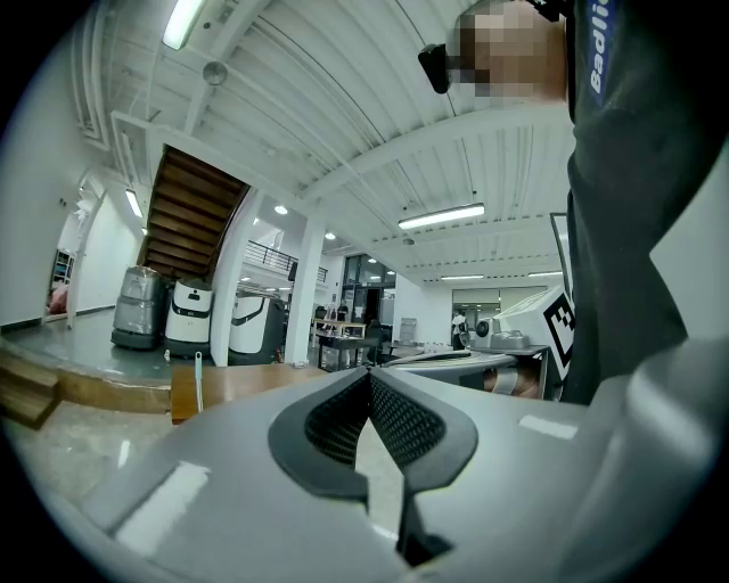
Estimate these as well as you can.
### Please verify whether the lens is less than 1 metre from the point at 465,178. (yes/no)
No.

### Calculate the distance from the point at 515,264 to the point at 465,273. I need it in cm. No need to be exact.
About 149 centimetres.

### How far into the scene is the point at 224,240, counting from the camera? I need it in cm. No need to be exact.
About 272 centimetres.

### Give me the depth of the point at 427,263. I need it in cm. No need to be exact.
About 470 centimetres.

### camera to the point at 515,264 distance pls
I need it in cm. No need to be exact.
About 364 centimetres.

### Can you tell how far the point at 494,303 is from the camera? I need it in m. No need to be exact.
About 5.04 metres.

